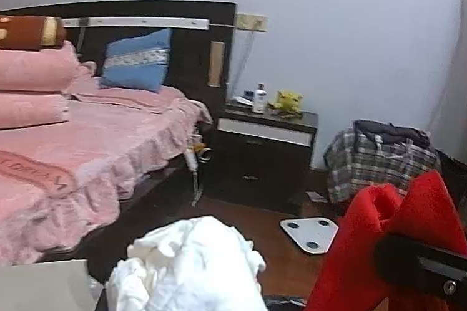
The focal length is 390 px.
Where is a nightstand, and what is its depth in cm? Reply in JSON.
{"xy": [259, 160], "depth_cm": 182.5}
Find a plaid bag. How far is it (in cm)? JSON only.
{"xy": [359, 160], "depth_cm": 172.7}
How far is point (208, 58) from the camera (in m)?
2.03
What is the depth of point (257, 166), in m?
1.84
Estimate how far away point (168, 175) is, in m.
1.59
